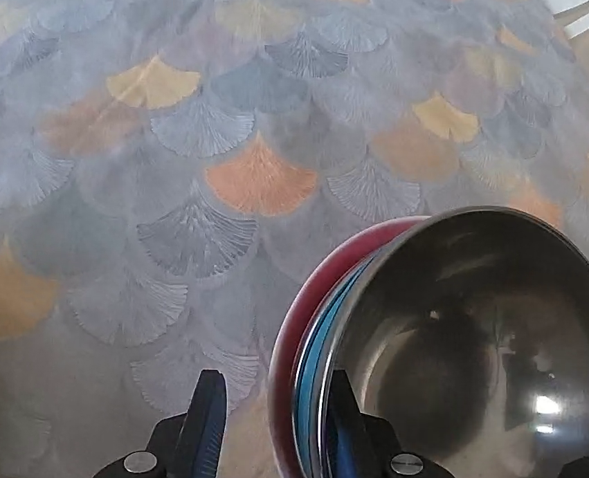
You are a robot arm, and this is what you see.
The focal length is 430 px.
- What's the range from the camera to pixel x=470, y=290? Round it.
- Estimated at 14 cm.
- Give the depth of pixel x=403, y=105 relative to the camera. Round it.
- About 27 cm.
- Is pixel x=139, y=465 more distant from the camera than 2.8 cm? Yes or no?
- yes
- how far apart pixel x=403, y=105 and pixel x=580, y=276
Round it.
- Close to 18 cm.
